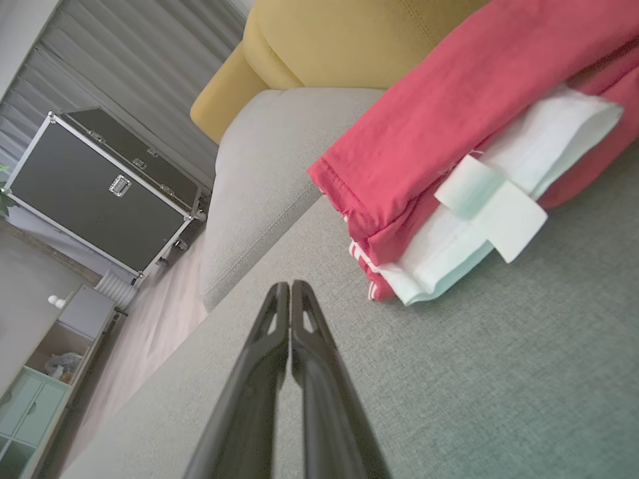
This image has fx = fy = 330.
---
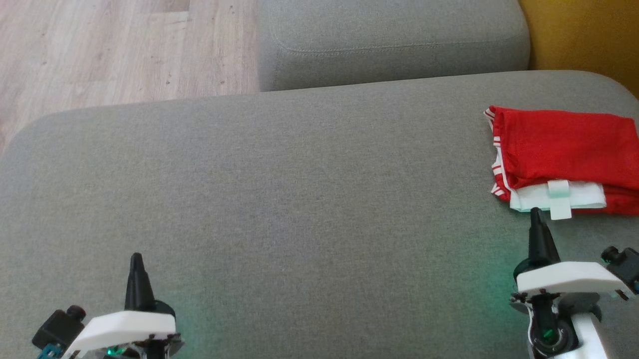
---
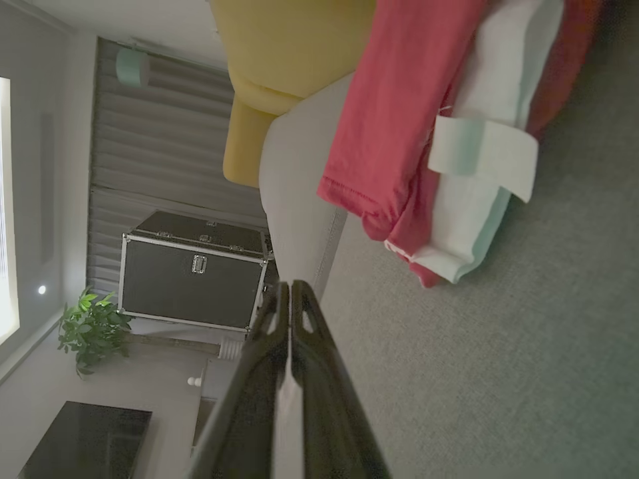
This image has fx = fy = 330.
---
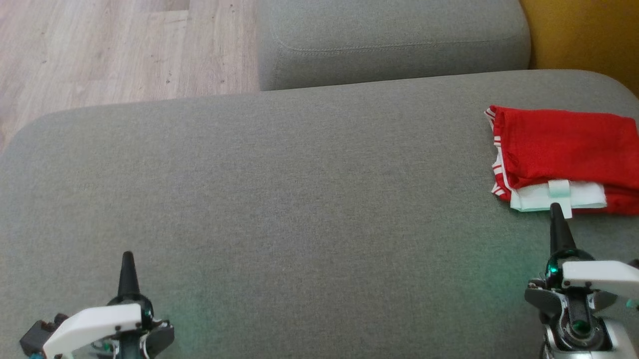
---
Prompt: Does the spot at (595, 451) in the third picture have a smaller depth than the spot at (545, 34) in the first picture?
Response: Yes

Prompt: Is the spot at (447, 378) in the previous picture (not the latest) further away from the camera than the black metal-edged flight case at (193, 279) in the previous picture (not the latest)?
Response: No

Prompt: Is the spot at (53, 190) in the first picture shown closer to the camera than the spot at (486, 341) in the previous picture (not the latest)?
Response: No

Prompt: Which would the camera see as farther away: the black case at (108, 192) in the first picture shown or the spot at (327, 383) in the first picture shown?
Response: black case at (108, 192) in the first picture shown

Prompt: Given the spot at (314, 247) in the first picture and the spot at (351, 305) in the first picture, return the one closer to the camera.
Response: spot at (351, 305) in the first picture

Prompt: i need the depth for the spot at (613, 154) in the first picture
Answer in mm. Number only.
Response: 150

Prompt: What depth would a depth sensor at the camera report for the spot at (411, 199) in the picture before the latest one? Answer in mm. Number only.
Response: 190

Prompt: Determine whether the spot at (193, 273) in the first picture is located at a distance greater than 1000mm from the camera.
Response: Yes

